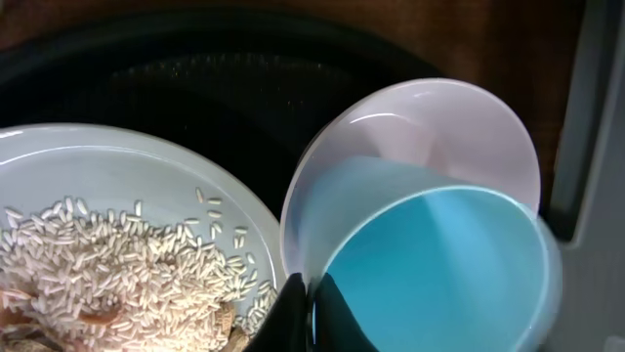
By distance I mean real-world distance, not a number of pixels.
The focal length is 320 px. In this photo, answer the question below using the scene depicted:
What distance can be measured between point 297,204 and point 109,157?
84 millimetres

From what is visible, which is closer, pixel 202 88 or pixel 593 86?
pixel 202 88

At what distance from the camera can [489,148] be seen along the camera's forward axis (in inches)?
5.71

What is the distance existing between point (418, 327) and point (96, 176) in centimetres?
14.9

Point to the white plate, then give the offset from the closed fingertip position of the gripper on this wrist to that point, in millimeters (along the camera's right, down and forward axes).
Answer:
(118, 155), offset (-84, -43, 42)

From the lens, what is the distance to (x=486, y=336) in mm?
111

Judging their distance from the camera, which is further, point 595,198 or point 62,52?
point 595,198

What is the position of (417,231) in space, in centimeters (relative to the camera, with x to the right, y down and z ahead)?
(4.5, 2.4, 13.8)

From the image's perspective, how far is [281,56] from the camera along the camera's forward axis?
0.149m

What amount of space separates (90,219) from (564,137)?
268 millimetres

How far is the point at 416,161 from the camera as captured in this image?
17.3 centimetres

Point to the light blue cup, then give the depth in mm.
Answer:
[440,264], 131 mm

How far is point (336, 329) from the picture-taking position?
2.44 inches

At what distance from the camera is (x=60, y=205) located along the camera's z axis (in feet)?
0.451

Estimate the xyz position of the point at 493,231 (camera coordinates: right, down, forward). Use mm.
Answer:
(68, 21, 119)

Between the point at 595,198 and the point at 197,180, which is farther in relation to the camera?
the point at 595,198

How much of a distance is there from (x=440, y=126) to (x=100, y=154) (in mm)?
157

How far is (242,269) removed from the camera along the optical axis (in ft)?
0.548

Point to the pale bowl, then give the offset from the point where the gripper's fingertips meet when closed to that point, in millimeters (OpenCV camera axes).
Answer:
(429, 127), offset (61, -59, 68)

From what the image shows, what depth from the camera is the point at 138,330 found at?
0.470 feet
